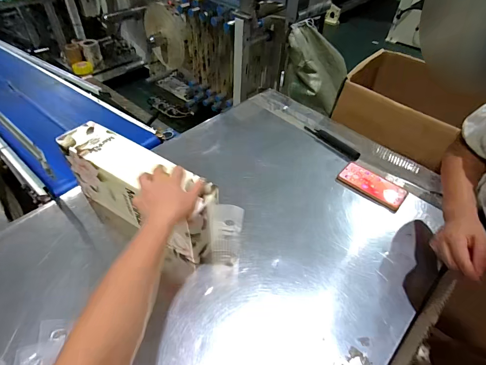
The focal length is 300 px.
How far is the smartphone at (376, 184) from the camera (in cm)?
75.6
